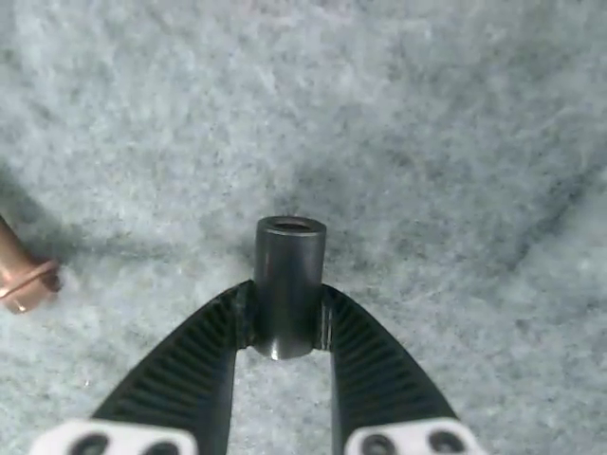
> What is the longest measurement of the black sleeve @ (289,250)? (in centimetres)
4 cm
> how wide is the black sleeve @ (289,250), more than 3 cm? Yes or no?
no
